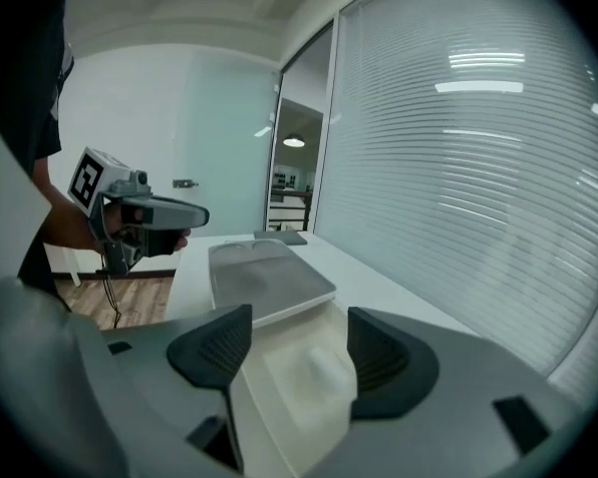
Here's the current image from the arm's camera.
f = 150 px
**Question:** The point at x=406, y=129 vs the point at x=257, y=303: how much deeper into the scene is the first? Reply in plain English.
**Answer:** Around 0.155 metres, I think.

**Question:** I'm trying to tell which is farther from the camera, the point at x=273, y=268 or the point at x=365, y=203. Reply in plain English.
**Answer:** The point at x=365, y=203 lies farther out.

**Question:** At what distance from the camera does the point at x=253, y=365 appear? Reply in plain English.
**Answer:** 0.177 metres or so.

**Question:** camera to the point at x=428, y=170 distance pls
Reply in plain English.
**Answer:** It's about 0.329 metres away.

